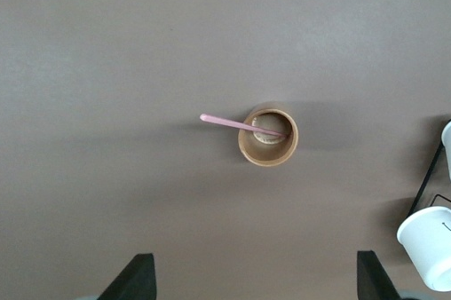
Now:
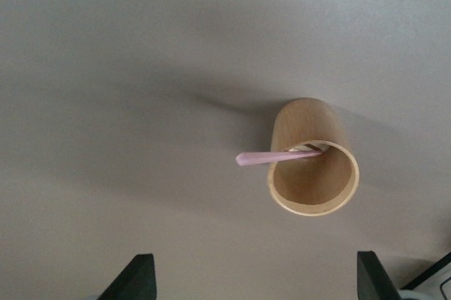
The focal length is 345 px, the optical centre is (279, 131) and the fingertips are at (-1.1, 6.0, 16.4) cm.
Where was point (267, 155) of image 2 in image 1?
[229, 122]
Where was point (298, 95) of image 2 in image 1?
[258, 102]
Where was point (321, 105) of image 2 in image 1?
[273, 102]
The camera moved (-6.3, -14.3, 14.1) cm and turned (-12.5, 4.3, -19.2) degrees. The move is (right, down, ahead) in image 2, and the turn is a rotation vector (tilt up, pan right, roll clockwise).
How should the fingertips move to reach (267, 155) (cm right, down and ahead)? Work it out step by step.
Match in image 1: (229, 122)
Lens distortion: small
Corrected for the turn = (229, 122) rotated by (12.5, -4.3, 19.2) degrees = (219, 24)
Shift in y = 24 − 155 = -131 px
Pixels from centre = 24 − 131 = -107 px
Depth = (focal length × move down − pixels from centre × move ahead) / shift = (345 × (-14.3) − (-107) × 14.1) / (-131) = (-4933.5 − (-1508.7)) / (-131) = -3424.8 / (-131) = 26.1 cm
Right of the camera = (x − centre x) × depth / focal length = (267 − 279) × 26.1 / 345 = -0.9 cm
Down from the camera = (y − centre y) × depth / focal length = (155 − 131) × 26.1 / 345 = 1.8 cm
Offset = (right, down, depth) − fingertips = (-0.9, 1.8, 26.1) − (-1.1, 6.0, 16.4) = (0.2, -4.2, 9.7) cm
If I closed now, would that point be between the fingertips? no
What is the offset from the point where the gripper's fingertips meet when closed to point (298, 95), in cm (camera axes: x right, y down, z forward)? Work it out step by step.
Match in image 1: (258, 102)
Lens distortion: small
Corrected for the turn = (258, 102) rotated by (12.5, -4.3, 19.2) degrees = (255, 14)
Shift in y = 14 − 95 = -81 px
Pixels from centre = 14 − 131 = -117 px
Depth = (focal length × move down − pixels from centre × move ahead) / shift = (345 × (-14.3) − (-117) × 14.1) / (-81) = (-4933.5 − (-1649.7)) / (-81) = -3283.8 / (-81) = 40.5 cm
Right of the camera = (x − centre x) × depth / focal length = (298 − 279) × 40.5 / 345 = 2.2 cm
Down from the camera = (y − centre y) × depth / focal length = (95 − 131) × 40.5 / 345 = -4.2 cm
Offset = (right, down, depth) − fingertips = (2.2, -4.2, 40.5) − (-1.1, 6.0, 16.4) = (3.3, -10.2, 24.1) cm
If I closed now, would that point be between the fingertips? no
